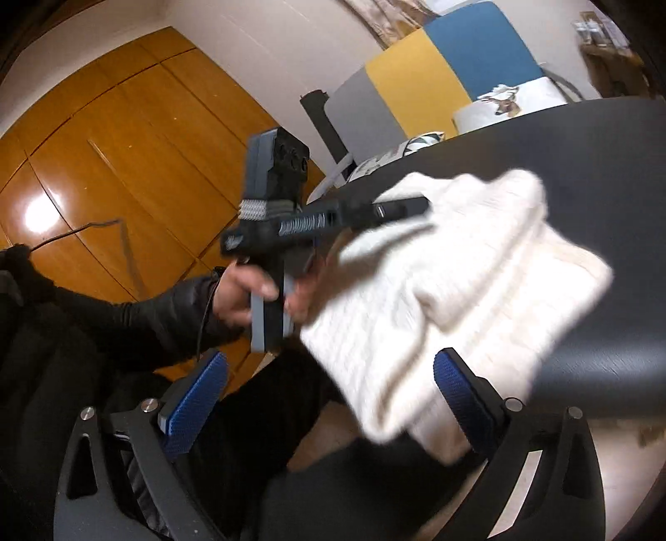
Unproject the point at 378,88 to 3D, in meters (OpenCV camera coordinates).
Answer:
(0.244, -0.916, 0.976)

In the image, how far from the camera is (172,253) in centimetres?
119.8

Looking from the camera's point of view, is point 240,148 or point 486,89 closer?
point 486,89

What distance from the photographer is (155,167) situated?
1.13 m

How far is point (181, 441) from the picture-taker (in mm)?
64

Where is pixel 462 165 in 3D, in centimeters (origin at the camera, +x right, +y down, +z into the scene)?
(23.8, -19.8, 37.9)

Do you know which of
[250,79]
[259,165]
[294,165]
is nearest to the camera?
[259,165]

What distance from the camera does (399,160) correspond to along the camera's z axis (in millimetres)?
629

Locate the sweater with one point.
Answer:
[479, 271]

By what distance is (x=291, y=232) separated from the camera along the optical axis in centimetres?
17.1

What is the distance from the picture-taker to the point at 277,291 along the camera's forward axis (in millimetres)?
218

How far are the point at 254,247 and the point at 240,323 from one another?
0.12 meters

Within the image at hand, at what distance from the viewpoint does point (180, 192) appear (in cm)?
123.4

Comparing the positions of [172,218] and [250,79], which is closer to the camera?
[172,218]

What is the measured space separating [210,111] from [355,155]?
1064 millimetres

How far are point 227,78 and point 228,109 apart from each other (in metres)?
0.36

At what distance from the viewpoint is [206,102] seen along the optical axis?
4.347ft

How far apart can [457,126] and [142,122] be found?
1.73 metres
